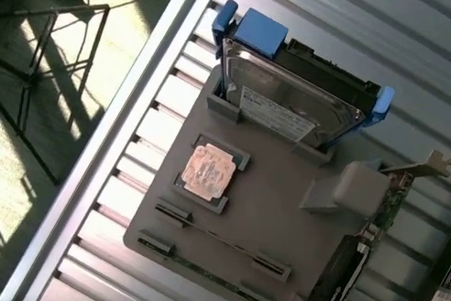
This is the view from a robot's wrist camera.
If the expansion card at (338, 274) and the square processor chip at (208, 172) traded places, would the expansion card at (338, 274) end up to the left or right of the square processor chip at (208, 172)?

left

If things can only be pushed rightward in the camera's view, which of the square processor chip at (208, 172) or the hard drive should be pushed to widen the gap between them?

the hard drive

